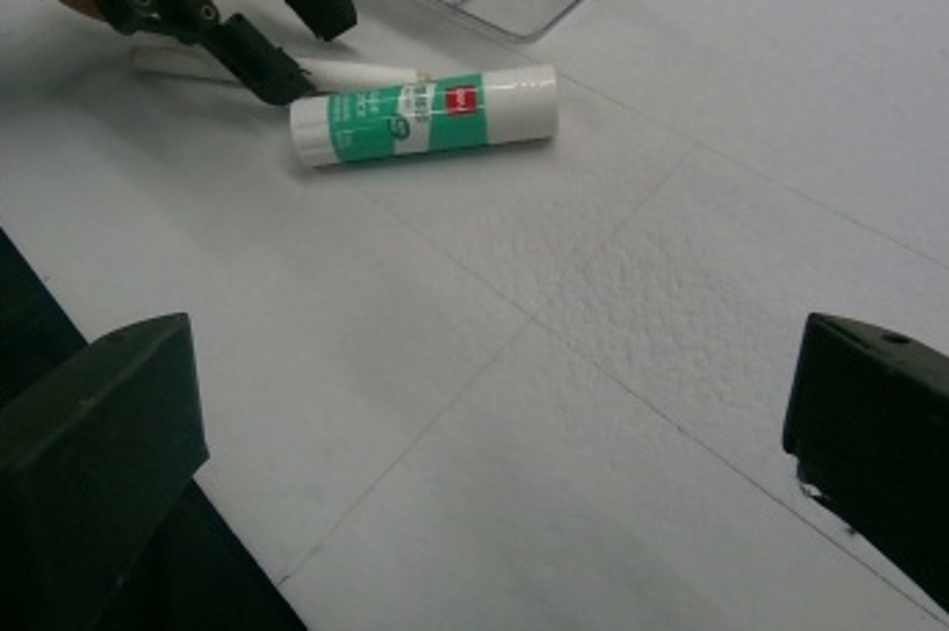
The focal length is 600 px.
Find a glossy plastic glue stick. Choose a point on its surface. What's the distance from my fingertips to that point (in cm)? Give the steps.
Where the fingertips would meet: at (483, 333), depth ≈ 11.2 cm
Glossy plastic glue stick: at (491, 109), depth ≈ 21.0 cm
Ahead = object depth − fingertip depth = 21.0 − 11.2 = 9.8 cm
Right of the fingertips ≈ 1.0 cm
Down from the fingertips ≈ -7.2 cm
Total distance = √(ahead² + right² + down²) = √(9.8² + 1.0² + (-7.2)²) = 12.2 cm
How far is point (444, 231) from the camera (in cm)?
21.4
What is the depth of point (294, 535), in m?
0.172
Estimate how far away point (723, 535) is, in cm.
15.5
